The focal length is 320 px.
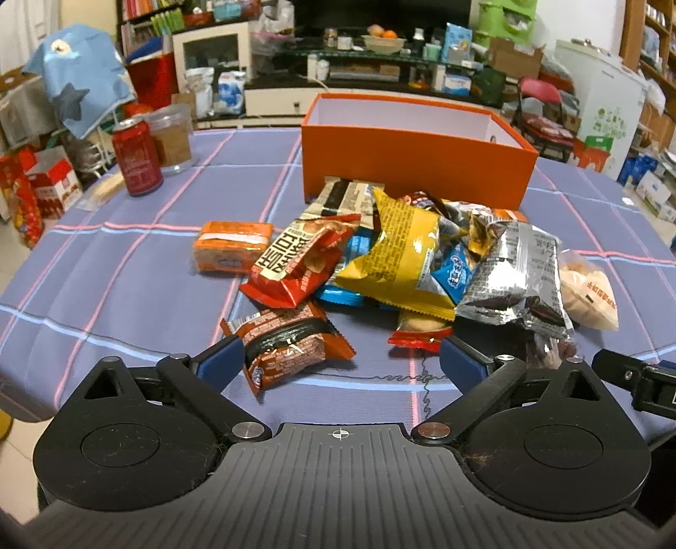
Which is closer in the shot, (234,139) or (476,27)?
(234,139)

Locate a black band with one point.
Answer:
(287, 342)

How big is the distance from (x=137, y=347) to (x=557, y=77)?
2112 millimetres

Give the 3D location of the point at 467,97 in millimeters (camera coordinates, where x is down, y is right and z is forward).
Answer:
(-872, 636, 1395)

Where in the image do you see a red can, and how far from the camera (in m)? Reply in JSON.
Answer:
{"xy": [136, 157], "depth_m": 0.368}

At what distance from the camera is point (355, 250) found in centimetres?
28.0

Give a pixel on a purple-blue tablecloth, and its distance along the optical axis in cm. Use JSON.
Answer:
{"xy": [127, 270], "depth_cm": 29.1}

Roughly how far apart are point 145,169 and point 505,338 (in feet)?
1.647

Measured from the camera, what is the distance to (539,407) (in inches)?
2.43

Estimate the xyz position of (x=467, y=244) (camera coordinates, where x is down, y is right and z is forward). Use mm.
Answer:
(-18, 111, 270)

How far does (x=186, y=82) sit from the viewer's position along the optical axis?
55.68 inches

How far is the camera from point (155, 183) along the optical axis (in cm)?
41.2

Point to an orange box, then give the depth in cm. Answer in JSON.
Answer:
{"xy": [416, 158], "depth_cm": 33.2}

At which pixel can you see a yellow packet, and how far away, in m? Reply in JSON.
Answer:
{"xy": [399, 258], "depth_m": 0.218}

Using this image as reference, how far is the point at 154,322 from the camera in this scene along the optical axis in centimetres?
24.6

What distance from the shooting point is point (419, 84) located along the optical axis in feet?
4.768

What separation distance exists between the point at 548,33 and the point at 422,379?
2.447 meters

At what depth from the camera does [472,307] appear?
213 millimetres

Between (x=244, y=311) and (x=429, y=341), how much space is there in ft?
0.512

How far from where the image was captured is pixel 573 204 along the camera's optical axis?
1.424 feet

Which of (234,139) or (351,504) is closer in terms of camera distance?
(351,504)
